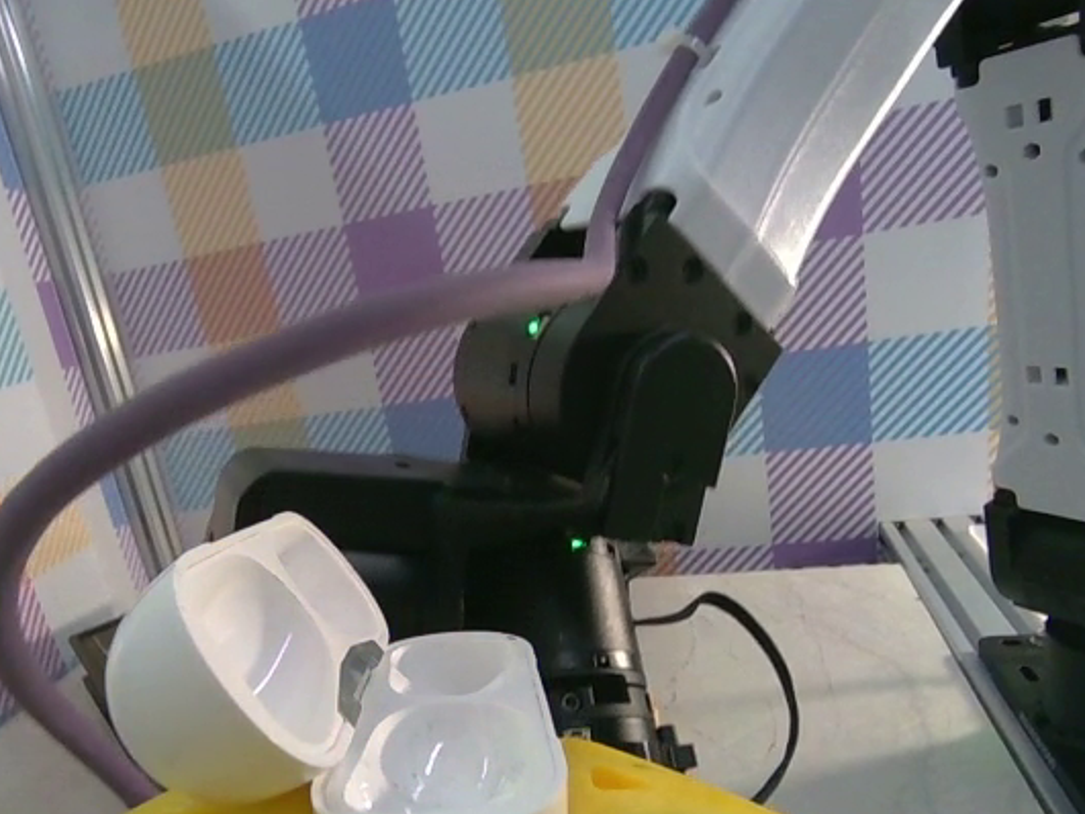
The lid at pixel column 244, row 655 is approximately 2.1 centimeters in width.
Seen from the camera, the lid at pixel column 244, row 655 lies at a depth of 6.7 centimeters.
